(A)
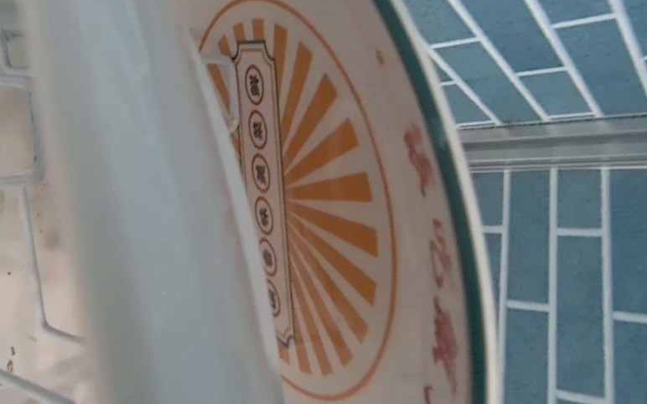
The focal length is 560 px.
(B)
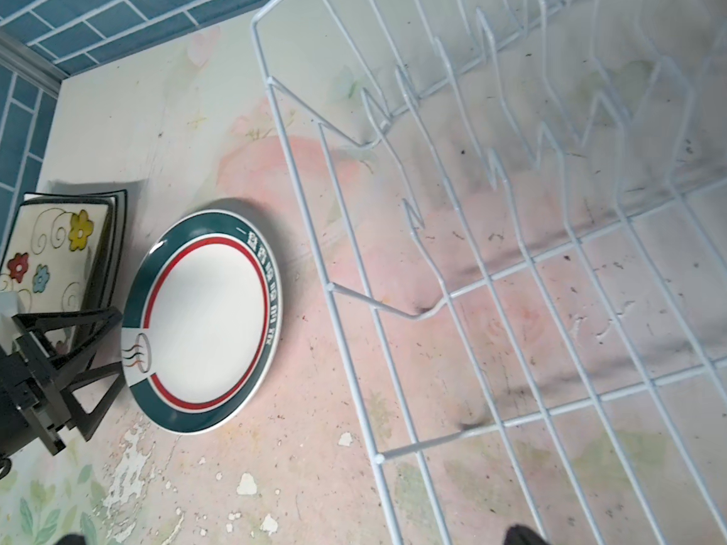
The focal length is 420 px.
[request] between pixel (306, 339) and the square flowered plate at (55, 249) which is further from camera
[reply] square flowered plate at (55, 249)
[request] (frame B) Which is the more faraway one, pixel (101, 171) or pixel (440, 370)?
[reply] pixel (101, 171)
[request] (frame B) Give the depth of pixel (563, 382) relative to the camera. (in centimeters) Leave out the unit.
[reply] 28.4
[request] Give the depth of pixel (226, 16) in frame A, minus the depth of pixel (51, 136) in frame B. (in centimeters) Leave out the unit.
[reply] -43.8
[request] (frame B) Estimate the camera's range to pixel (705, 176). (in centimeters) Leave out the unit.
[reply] 28.7
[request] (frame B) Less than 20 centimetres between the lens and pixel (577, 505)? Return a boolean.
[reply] False
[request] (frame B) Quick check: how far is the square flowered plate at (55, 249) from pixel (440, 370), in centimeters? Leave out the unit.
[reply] 48.0
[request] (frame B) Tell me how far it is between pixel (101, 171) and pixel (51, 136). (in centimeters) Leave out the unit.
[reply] 17.8
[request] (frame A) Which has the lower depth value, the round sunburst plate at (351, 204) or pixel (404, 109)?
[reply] pixel (404, 109)
